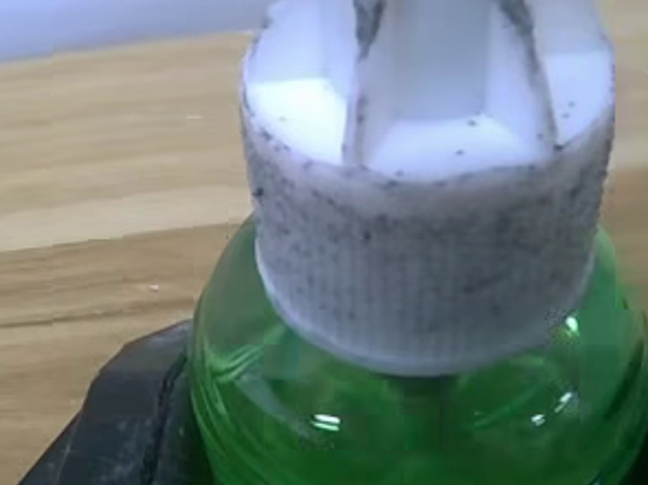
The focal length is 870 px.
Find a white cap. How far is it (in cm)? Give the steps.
Pixel: (457, 218)
Endpoints: (247, 61), (611, 61)
Span in the image = 611 - 247 = 364 px
True span ≈ 2.4 cm
Depth = focal length · true span / span in the image = 870 · 2.4 / 364 = 5.7 cm
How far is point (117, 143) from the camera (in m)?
0.168
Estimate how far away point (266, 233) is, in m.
0.061
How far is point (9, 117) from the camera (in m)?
0.181
